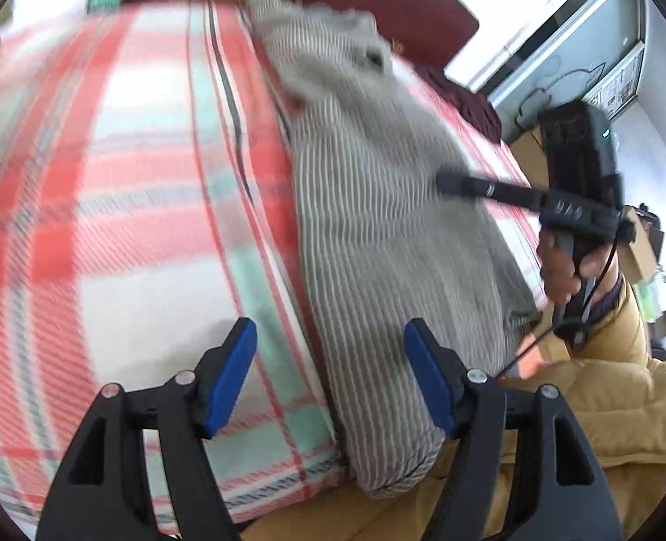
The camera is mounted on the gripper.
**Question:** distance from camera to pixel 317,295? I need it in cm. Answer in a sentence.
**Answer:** The estimated depth of pixel 317,295 from the camera is 13.7 cm.

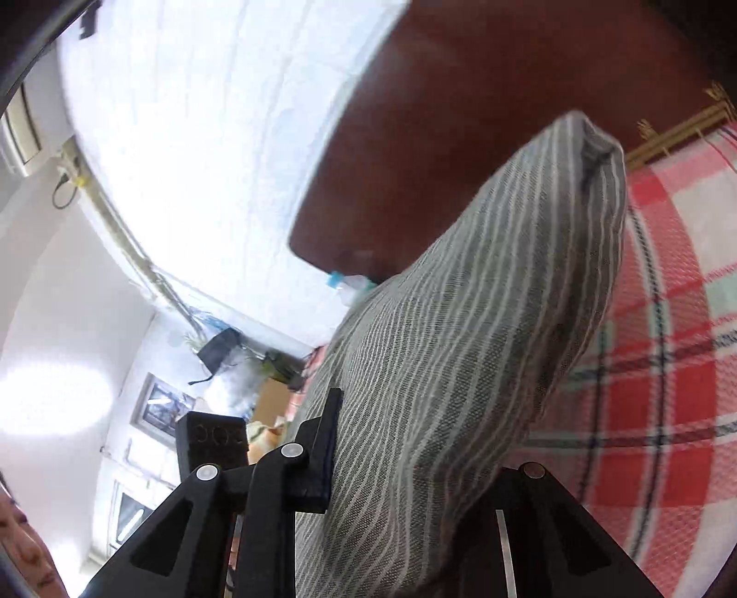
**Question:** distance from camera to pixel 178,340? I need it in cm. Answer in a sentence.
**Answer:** The estimated depth of pixel 178,340 from the camera is 207.0 cm.

